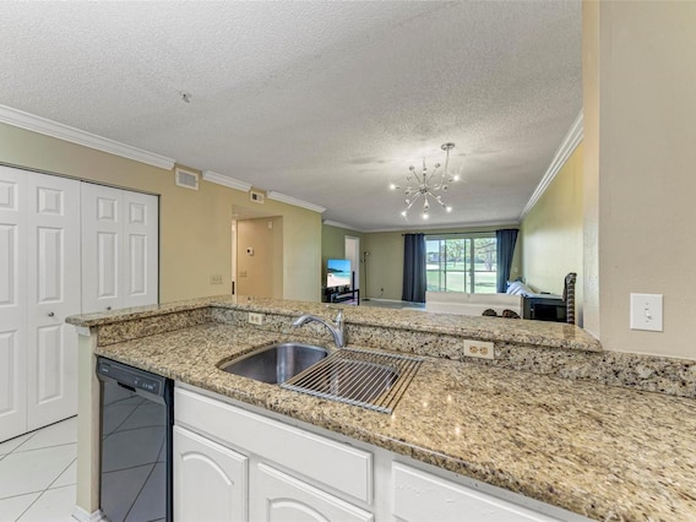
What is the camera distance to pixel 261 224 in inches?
205

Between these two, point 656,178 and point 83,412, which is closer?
point 656,178

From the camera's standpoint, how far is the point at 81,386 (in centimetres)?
145

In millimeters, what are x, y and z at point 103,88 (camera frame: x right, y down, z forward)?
(-1489, -1049, 1835)

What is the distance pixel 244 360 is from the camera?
1.36 metres

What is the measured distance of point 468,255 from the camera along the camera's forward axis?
317 inches

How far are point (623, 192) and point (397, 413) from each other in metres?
0.97

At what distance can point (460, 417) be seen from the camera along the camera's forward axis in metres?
0.78

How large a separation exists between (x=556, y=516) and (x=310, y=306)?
140 cm

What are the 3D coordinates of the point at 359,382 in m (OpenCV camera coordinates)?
(0.04, 0.44, 1.06)

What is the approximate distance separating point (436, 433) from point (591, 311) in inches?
30.3

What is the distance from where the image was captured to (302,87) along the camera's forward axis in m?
1.79

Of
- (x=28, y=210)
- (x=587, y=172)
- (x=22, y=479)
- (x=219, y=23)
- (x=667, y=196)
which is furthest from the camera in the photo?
(x=28, y=210)

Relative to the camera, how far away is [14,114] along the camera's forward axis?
2106 millimetres

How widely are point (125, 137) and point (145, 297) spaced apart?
4.80ft

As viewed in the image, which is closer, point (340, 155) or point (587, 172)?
point (587, 172)

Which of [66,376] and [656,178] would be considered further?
[66,376]

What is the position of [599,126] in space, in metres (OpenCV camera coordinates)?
(0.81, -0.43, 0.94)

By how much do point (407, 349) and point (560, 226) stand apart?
8.56 ft

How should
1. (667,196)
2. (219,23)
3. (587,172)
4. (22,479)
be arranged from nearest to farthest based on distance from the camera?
1. (667,196)
2. (587,172)
3. (219,23)
4. (22,479)

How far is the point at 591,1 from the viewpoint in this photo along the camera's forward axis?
1.05m

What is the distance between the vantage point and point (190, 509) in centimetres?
114

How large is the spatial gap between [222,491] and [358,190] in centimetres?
380
